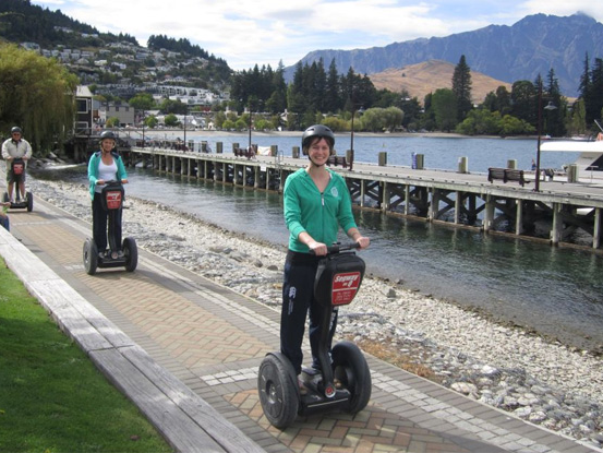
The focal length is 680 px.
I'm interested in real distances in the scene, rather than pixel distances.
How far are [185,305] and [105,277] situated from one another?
2.15m

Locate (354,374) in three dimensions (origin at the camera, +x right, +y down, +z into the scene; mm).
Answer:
(410, 1138, 5249)

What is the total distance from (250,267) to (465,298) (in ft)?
17.4

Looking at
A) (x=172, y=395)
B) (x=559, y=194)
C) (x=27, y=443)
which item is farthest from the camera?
(x=559, y=194)

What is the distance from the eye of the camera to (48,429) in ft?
14.1

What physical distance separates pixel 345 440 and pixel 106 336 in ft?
8.61

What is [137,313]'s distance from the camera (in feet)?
27.3

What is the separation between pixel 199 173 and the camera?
54.9 metres

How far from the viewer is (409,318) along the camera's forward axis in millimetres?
13088

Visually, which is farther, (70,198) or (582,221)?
(70,198)

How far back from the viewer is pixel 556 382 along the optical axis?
32.0ft

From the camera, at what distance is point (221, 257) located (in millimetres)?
15856

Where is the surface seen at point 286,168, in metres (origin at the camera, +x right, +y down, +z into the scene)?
(-0.92, -3.49, 41.21)

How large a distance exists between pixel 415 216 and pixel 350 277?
27557 millimetres

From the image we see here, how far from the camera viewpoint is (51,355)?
5.82 meters

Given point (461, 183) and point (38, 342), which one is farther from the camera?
point (461, 183)

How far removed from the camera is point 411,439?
5.00 meters

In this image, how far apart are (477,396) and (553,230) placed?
1934 centimetres

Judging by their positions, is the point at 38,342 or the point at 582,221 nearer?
the point at 38,342

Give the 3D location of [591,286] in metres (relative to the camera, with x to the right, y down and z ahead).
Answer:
(7.75, 1.60, 18.39)

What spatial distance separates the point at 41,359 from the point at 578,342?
34.8 feet

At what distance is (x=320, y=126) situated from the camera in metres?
5.15

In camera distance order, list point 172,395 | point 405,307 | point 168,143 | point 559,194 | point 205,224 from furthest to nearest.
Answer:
1. point 168,143
2. point 205,224
3. point 559,194
4. point 405,307
5. point 172,395
